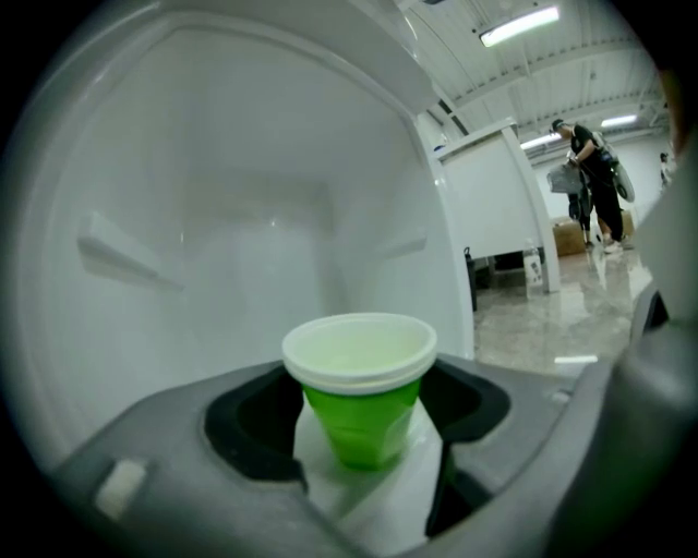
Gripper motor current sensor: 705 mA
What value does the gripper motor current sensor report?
The gripper motor current sensor reports 705 mA.
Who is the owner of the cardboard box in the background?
The photo cannot show this.
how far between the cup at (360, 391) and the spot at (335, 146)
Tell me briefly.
About 9.9in apart.
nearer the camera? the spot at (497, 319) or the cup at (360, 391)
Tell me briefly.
I'd say the cup at (360, 391).
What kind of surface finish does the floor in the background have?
The floor has a glossy finish that reflects the light.
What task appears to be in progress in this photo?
The gripper appears to be picking up or placing a green and white cup at a white compartment.
